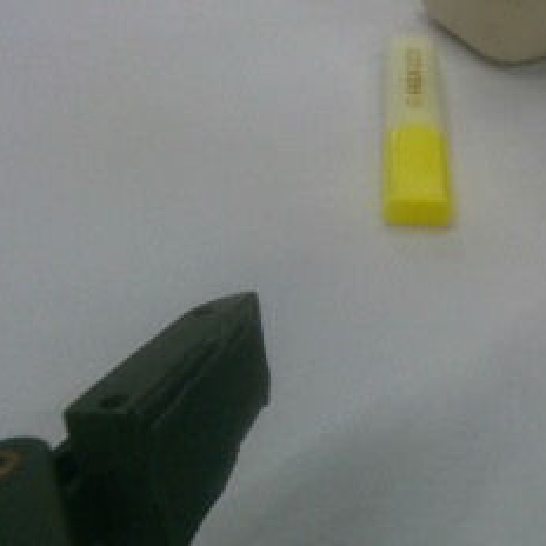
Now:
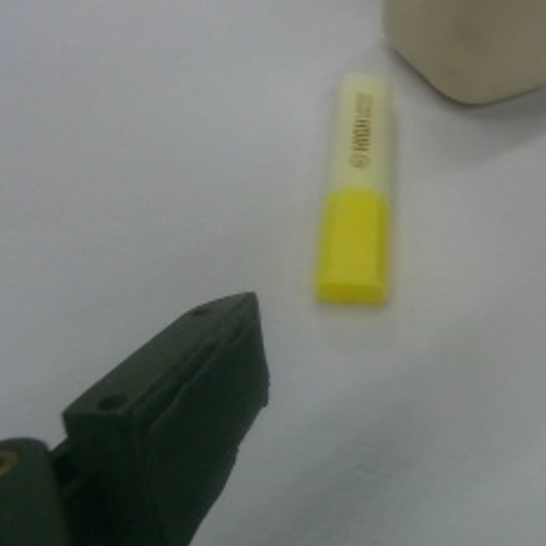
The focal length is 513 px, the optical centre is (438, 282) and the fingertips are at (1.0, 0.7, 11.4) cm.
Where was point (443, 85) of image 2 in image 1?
[483, 46]
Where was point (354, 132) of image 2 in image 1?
[407, 80]
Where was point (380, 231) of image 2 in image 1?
[441, 158]
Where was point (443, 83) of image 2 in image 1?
[483, 44]
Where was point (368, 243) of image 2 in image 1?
[432, 167]
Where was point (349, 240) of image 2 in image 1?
[414, 164]
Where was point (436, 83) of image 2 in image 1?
[476, 45]
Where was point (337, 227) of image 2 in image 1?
[401, 154]
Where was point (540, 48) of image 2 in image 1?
out of view
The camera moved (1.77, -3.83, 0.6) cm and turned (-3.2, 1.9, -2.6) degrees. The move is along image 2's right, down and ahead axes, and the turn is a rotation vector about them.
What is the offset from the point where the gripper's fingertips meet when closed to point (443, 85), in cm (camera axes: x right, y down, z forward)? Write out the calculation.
In image 1: (483, 46)
Lens distortion: small
Corrected for the turn = (483, 46) rotated by (3.2, -1.9, 2.6) degrees = (478, 13)
Shift in y = 13 − 85 = -72 px
Pixels from centre = 13 − 282 = -269 px
Depth = (focal length × move down − pixels from centre × move ahead) ÷ shift = (513 × (-3.83) − (-269) × 0.6) ÷ (-72) = (-1964.79 − (-161.4)) ÷ (-72) = -1803.39 ÷ (-72) = 25.0 cm
Right of the camera = (x − centre x) × depth ÷ focal length = (443 − 438) × 25.0 ÷ 513 = 0.2 cm
Down from the camera = (y − centre y) × depth ÷ focal length = (85 − 282) × 25.0 ÷ 513 = -9.6 cm
From the fingertips = (right, down, depth) − fingertips = (0.2, -9.6, 25.0) − (1.0, 0.7, 11.4) = (-0.8, -10.3, 13.6) cm
If I closed now, would that point be between the fingertips? no
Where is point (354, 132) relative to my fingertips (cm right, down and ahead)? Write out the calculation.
In image 1: (407, 80)
Lens distortion: small
Corrected for the turn = (407, 80) rotated by (3.2, -1.9, 2.6) degrees = (399, 44)
Shift in y = 44 − 132 = -88 px
Pixels from centre = 44 − 282 = -238 px
Depth = (focal length × move down − pixels from centre × move ahead) ÷ shift = (513 × (-3.83) − (-238) × 0.6) ÷ (-88) = (-1964.79 − (-142.8)) ÷ (-88) = -1821.99 ÷ (-88) = 20.7 cm
Right of the camera = (x − centre x) × depth ÷ focal length = (354 − 438) × 20.7 ÷ 513 = -3.4 cm
Down from the camera = (y − centre y) × depth ÷ focal length = (132 − 282) × 20.7 ÷ 513 = -6.1 cm
From the fingertips = (right, down, depth) − fingertips = (-3.4, -6.1, 20.7) − (1.0, 0.7, 11.4) = (-4.4, -6.8, 9.3) cm
If I closed now, would that point be between the fingertips? no
